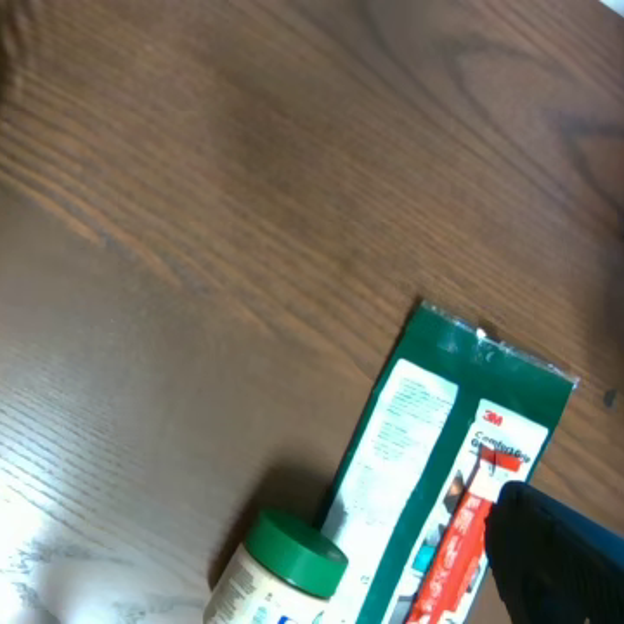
Moving forward 10 cm, would the gripper's fingertips go farther than the green packet? Answer: No.
To bring the green packet into line with the stationary gripper, toward which side of the picture should it be moved? Answer: Left.
